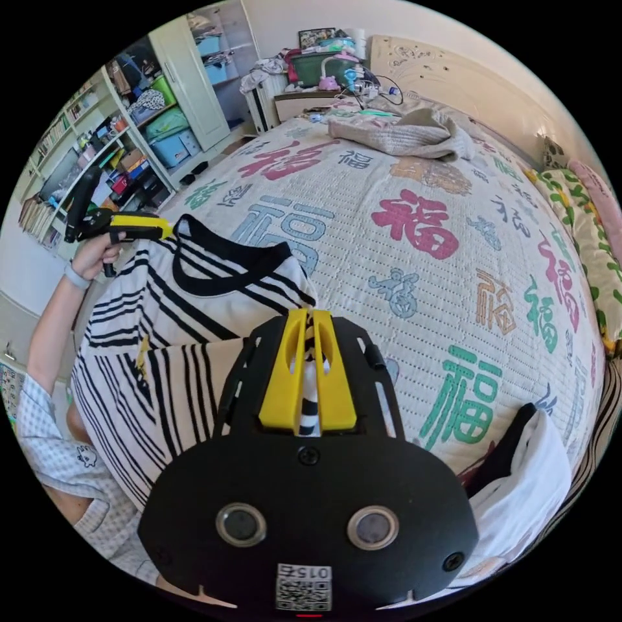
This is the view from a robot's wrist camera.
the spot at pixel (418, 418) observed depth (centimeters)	16.6
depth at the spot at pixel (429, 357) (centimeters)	18.6
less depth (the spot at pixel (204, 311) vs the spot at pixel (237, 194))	spot at pixel (204, 311)
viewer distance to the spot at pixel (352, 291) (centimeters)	22.7
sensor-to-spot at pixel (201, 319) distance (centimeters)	23.8
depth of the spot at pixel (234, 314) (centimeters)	23.2
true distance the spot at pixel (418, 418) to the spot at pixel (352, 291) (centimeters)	17.4
